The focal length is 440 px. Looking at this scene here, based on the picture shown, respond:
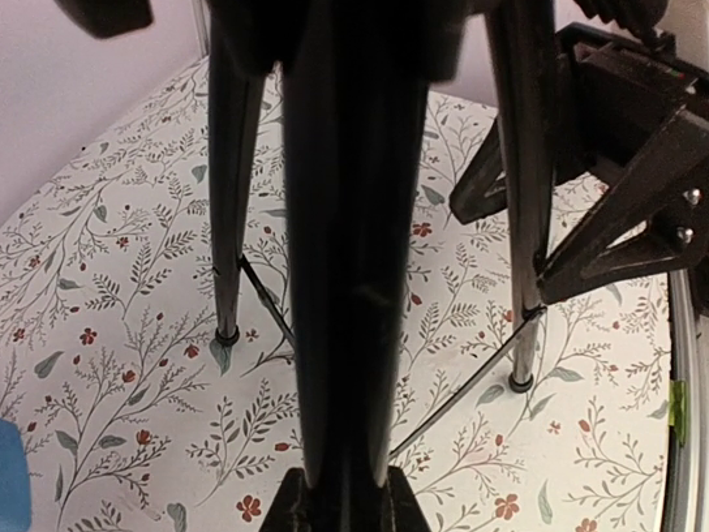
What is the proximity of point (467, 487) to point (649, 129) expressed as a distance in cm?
23.8

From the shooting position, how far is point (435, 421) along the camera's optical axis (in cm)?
29.3

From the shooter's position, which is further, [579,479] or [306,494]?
[579,479]

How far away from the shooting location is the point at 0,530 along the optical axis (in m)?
0.205

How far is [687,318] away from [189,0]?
0.807 m

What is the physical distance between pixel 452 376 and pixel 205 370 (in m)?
0.185

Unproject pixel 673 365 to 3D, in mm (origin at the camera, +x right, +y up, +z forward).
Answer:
(286, -90, 322)

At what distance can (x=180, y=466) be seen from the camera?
0.269 m

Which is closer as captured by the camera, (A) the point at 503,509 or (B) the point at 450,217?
(A) the point at 503,509

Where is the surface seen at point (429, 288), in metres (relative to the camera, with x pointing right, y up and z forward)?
(0.062, -0.019, 0.367)

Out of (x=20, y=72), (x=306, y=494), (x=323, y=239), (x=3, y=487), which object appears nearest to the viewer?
(x=323, y=239)

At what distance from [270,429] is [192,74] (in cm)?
56.2

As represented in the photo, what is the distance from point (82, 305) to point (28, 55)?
32.0 centimetres

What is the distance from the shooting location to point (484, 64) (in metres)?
0.549

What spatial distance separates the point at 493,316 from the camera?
35.0 centimetres

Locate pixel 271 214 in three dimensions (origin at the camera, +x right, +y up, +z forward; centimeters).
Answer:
(-8.0, 4.9, 42.1)

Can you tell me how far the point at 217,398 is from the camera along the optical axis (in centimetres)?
30.3

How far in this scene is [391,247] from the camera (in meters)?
0.047

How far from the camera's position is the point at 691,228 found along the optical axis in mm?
132

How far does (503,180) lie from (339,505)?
147 millimetres

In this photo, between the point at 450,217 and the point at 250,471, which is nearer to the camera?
the point at 250,471

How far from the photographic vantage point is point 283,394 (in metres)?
0.307

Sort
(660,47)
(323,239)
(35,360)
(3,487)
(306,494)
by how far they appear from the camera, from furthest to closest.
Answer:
1. (35,360)
2. (3,487)
3. (660,47)
4. (306,494)
5. (323,239)
